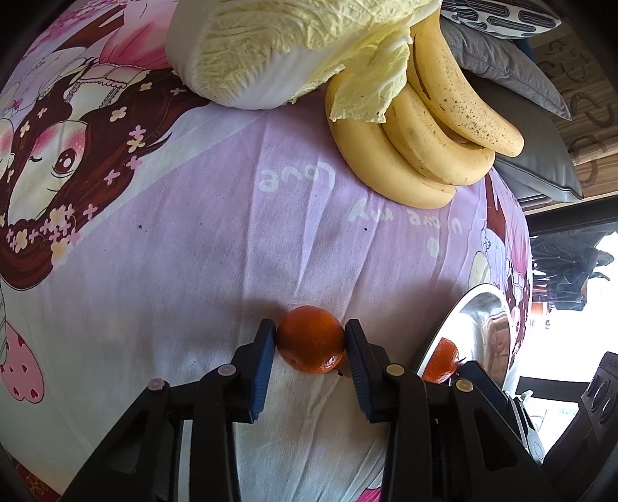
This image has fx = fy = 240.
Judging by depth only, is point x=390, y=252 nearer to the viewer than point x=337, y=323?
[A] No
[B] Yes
[A]
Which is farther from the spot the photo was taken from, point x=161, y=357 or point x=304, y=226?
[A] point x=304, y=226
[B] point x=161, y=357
[A]
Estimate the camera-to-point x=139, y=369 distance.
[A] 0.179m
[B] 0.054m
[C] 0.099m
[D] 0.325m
[C]
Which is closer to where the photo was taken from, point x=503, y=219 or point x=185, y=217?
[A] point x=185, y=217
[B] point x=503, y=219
[A]
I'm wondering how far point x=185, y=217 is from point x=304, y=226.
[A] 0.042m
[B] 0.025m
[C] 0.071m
[C]
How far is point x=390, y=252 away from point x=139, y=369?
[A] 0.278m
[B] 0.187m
[B]
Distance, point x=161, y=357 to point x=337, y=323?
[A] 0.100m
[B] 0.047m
[A]
